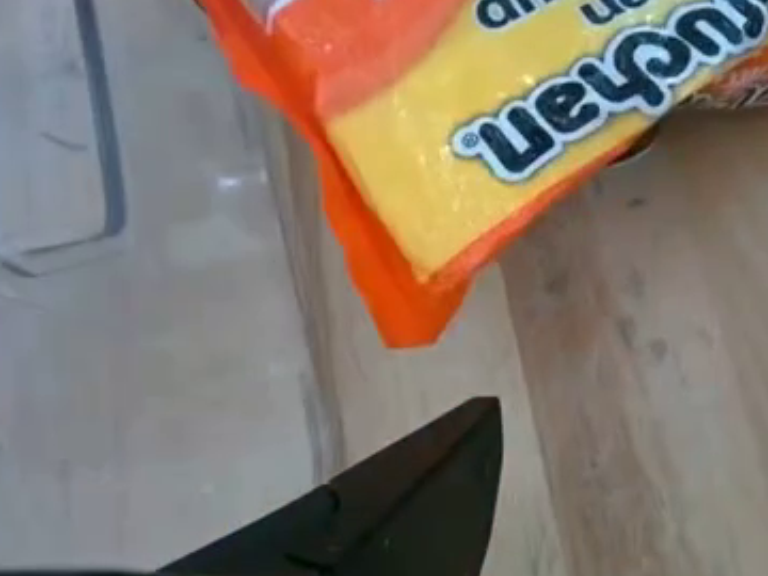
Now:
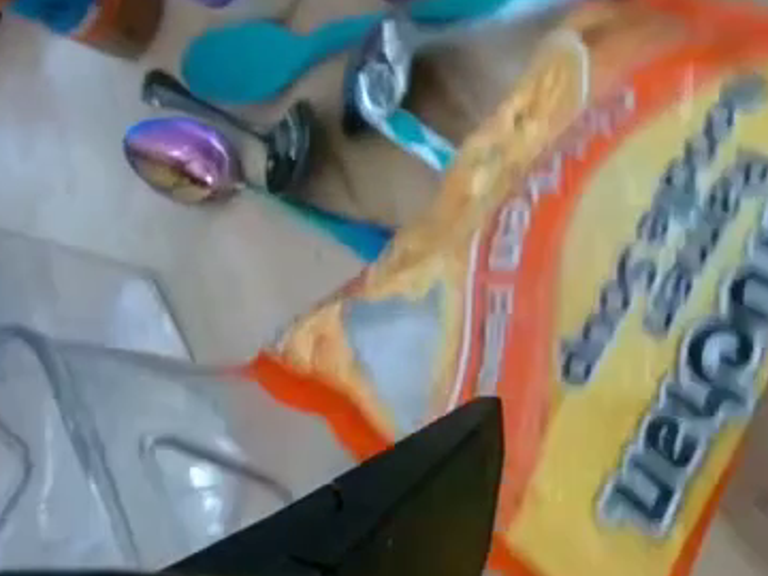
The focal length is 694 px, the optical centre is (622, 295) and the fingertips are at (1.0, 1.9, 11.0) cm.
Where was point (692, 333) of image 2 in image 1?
[629, 34]
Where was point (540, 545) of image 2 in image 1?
[369, 145]
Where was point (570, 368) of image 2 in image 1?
[488, 8]
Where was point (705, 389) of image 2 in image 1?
[623, 79]
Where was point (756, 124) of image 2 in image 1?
out of view
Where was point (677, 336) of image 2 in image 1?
[613, 29]
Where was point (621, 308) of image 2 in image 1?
out of view
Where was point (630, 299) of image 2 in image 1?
out of view
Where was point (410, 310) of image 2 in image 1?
out of view
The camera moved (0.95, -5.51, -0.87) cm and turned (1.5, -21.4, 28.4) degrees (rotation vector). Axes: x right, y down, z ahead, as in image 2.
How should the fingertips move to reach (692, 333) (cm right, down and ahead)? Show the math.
In image 1: (629, 34)
Lens distortion: small
Corrected for the turn = (629, 34) rotated by (-1.5, 21.4, -28.4) degrees = (759, 9)
Shift in y = 9 − 333 = -324 px
Pixels from centre = 9 − 295 = -286 px
Depth = (focal length × move down − pixels from centre × move ahead) / shift = (694 × (-5.51) − (-286) × (-0.87)) / (-324) = (-3823.94 − 248.82) / (-324) = -4072.76 / (-324) = 12.6 cm
Right of the camera = (x − centre x) × depth / focal length = (692 − 622) × 12.6 / 694 = 1.3 cm
Down from the camera = (y − centre y) × depth / focal length = (333 − 295) × 12.6 / 694 = 0.7 cm
Offset = (right, down, depth) − fingertips = (1.3, 0.7, 12.6) − (1.0, 1.9, 11.0) = (0.3, -1.2, 1.6) cm
Would the fingertips close on that exact spot? no
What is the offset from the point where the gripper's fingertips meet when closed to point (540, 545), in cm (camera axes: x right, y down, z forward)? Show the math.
In image 1: (369, 145)
Lens distortion: small
Corrected for the turn = (369, 145) rotated by (-1.5, 21.4, -28.4) degrees = (597, 241)
Shift in y = 241 − 545 = -304 px
Pixels from centre = 241 − 295 = -54 px
Depth = (focal length × move down − pixels from centre × move ahead) / shift = (694 × (-5.51) − (-54) × (-0.87)) / (-304) = (-3823.94 − 46.98) / (-304) = -3870.92 / (-304) = 12.7 cm
Right of the camera = (x − centre x) × depth / focal length = (540 − 622) × 12.7 / 694 = -1.5 cm
Down from the camera = (y − centre y) × depth / focal length = (545 − 295) × 12.7 / 694 = 4.6 cm
Offset = (right, down, depth) − fingertips = (-1.5, 4.6, 12.7) − (1.0, 1.9, 11.0) = (-2.5, 2.7, 1.7) cm
Would the fingertips close on that exact spot? no
